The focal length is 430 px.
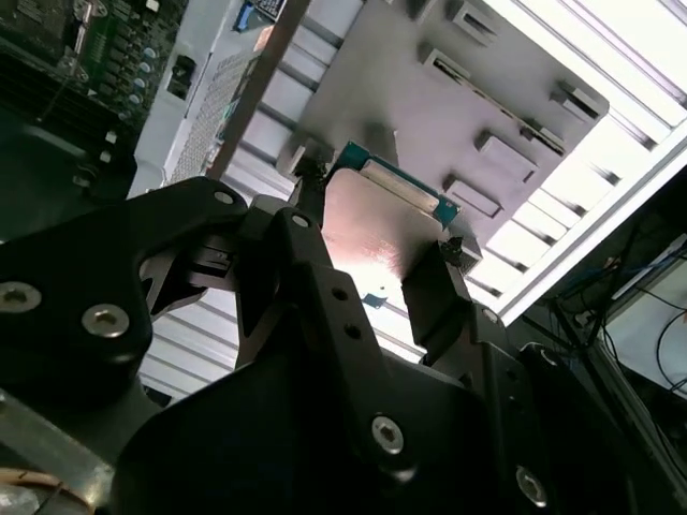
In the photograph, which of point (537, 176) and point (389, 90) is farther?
point (537, 176)

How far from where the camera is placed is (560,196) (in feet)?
1.335

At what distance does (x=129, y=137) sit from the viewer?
36.8cm

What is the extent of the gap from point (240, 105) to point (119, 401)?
13.09 inches

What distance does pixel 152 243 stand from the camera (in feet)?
0.273

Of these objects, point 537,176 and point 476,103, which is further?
point 537,176

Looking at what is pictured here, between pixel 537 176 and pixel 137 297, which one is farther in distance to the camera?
pixel 537 176

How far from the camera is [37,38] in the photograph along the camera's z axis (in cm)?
33.3

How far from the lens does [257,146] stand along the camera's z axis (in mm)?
395

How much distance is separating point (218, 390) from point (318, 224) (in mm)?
59

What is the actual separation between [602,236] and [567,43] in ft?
0.633

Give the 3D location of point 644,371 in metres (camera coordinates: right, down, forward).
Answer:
(1.067, 0.410, 1.483)

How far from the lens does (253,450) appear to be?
6.0 centimetres

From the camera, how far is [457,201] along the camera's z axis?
1.292 ft

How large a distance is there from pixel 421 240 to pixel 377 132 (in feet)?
0.815

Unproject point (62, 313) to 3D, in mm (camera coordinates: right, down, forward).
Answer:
(-41, 9, 61)

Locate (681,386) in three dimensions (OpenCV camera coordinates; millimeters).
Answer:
(1206, 467, 1496)

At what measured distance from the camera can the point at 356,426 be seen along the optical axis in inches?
2.40

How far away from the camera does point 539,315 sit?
1363mm

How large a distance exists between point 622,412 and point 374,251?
1279 mm

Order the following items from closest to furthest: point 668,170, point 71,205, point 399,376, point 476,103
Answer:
point 399,376 → point 71,205 → point 476,103 → point 668,170

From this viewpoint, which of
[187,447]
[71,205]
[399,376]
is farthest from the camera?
[71,205]

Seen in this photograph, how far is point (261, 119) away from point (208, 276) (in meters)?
0.307
